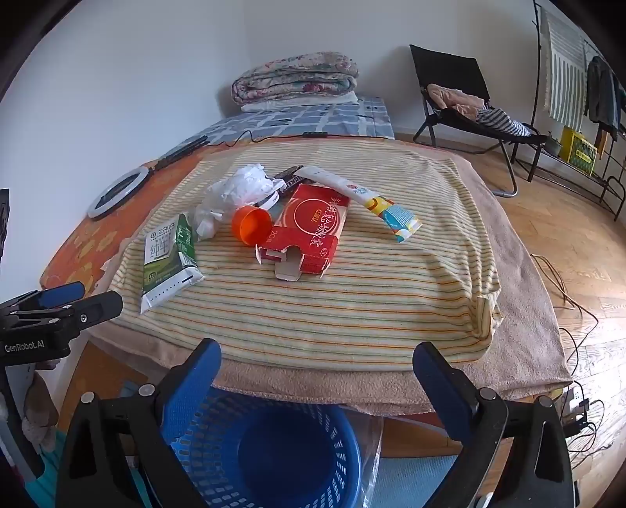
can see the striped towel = True
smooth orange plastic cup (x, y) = (250, 225)
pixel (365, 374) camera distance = 182 millimetres
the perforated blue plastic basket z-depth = 356 millimetres
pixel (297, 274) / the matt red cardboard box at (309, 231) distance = 52 millimetres
